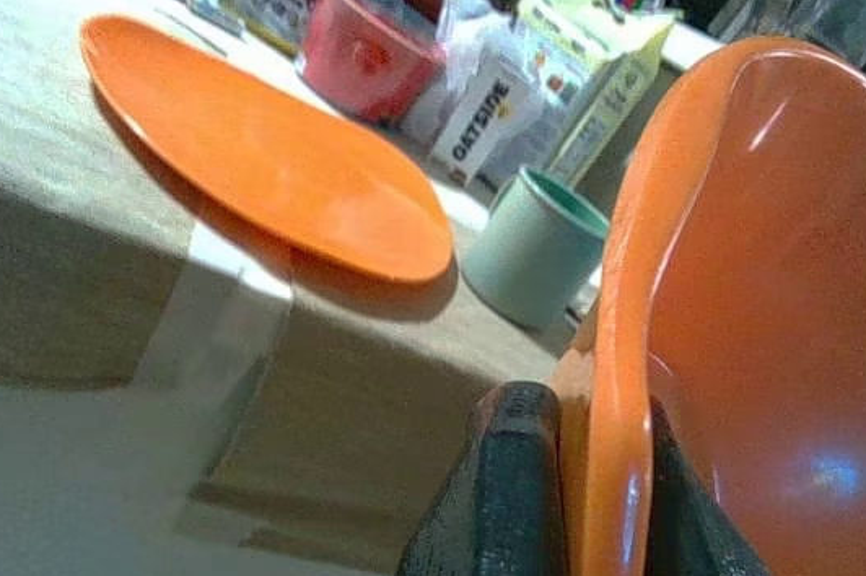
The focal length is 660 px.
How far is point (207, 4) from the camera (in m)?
0.57
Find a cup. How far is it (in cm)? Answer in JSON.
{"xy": [536, 253], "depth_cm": 42.2}
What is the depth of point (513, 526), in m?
0.06
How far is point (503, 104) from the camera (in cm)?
59.6
